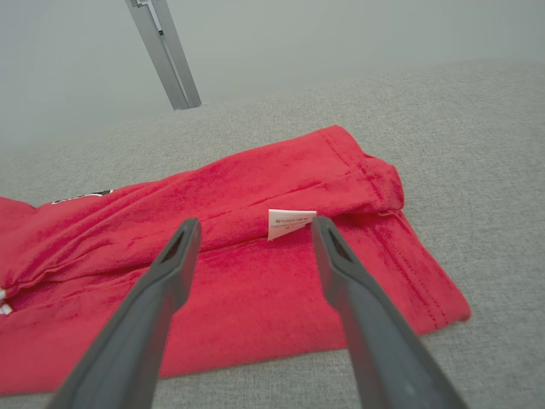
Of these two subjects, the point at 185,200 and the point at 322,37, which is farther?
the point at 322,37

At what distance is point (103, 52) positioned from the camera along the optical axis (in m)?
0.597

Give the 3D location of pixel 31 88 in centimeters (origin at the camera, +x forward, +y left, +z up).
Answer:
(64.5, 61.5, 29.7)

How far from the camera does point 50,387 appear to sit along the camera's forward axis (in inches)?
5.71

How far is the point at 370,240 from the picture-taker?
0.579 ft

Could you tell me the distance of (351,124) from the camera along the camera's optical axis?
281mm

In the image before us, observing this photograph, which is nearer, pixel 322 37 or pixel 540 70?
pixel 540 70

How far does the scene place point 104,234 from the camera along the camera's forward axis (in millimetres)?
189

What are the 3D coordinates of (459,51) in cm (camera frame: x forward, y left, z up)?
(62.3, -40.1, 32.8)

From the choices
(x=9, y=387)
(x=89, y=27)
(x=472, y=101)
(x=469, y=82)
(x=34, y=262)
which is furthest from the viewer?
(x=89, y=27)

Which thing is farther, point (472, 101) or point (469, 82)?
point (469, 82)

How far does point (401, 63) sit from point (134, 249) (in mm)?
685

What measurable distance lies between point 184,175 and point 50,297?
0.128 metres

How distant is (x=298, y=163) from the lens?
0.214m

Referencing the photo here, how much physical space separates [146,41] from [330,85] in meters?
0.469

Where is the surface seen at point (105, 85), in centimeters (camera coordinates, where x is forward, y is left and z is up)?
(64.9, 41.2, 29.4)

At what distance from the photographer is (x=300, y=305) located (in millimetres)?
157

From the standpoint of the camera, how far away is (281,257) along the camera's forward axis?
0.179 meters

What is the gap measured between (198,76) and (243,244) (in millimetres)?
590

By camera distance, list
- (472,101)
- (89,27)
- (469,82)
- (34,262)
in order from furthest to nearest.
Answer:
1. (89,27)
2. (469,82)
3. (472,101)
4. (34,262)

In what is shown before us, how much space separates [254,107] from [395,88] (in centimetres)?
16.3

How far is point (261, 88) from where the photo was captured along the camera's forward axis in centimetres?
67.1

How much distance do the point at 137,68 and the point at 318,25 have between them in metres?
0.415
